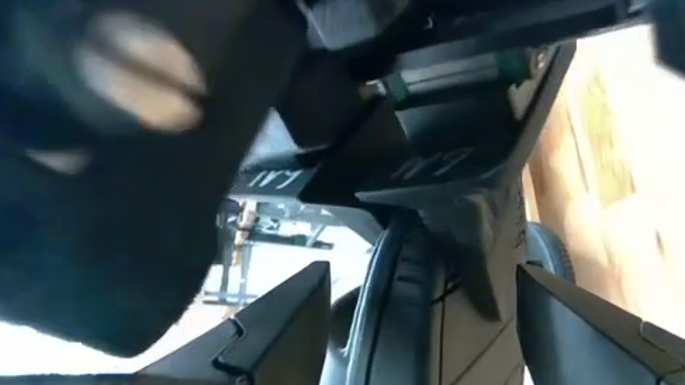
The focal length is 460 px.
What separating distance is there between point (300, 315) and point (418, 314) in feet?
0.099

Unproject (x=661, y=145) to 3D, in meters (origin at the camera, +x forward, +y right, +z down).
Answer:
(0.326, 0.245, -0.037)

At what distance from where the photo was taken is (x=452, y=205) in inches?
3.57

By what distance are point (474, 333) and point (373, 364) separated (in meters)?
0.028

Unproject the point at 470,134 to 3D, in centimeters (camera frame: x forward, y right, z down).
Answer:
(9.4, 2.7, -1.2)

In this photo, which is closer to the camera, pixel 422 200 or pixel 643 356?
pixel 643 356

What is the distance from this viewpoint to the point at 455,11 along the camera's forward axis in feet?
0.252

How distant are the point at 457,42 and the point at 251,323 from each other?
0.057 metres

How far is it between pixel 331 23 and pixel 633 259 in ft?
1.173

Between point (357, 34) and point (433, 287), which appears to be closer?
point (357, 34)

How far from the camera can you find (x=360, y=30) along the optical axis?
0.073 m

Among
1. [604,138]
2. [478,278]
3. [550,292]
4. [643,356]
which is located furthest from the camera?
[604,138]

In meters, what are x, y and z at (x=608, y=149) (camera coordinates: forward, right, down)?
(0.374, 0.231, -0.038)

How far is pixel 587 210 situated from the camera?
1.270 feet

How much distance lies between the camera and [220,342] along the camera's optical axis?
6.8 centimetres

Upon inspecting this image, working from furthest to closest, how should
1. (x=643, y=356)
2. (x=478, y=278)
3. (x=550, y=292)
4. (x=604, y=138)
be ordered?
(x=604, y=138) > (x=478, y=278) > (x=550, y=292) > (x=643, y=356)

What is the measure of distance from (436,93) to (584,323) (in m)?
0.052

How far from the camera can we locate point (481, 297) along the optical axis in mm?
109

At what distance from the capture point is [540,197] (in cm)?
45.0

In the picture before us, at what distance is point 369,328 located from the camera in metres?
0.100

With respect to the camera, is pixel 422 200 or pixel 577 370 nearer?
pixel 577 370

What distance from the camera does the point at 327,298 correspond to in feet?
0.321

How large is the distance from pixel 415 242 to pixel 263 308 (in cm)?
3.9
